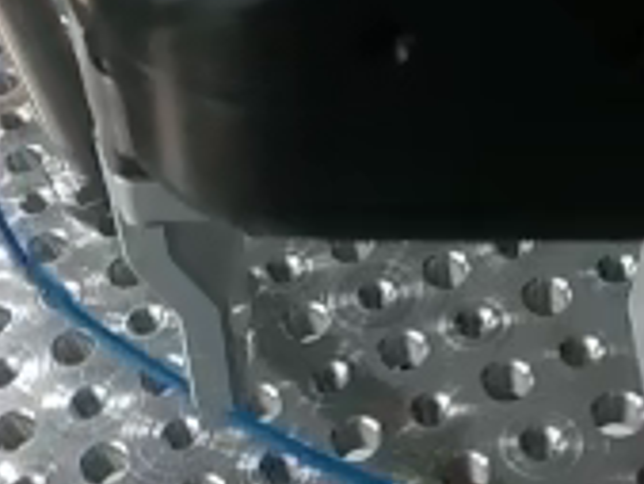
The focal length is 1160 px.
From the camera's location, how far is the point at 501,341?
0.676ft

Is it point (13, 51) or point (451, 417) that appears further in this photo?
point (13, 51)

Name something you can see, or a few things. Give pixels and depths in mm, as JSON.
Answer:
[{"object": "upright metal post", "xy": [1, 13], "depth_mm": 214}]

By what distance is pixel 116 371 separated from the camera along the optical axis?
0.711 ft

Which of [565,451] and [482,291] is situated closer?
[565,451]

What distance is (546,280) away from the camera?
214mm

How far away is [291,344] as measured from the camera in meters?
0.21

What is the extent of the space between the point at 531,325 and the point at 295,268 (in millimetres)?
48

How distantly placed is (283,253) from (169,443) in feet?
0.15

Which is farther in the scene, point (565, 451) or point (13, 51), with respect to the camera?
point (13, 51)

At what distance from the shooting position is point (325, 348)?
211 mm

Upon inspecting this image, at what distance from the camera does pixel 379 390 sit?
8.01 inches

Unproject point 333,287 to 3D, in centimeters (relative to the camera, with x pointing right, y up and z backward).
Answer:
(0.2, -0.9, -22.1)

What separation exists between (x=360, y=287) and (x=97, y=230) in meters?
0.06

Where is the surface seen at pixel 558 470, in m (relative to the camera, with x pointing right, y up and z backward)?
(0.039, -0.038, -0.187)

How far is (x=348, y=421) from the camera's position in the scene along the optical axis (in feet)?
0.66

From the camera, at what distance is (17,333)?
227 mm

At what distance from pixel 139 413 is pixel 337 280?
4.5 cm
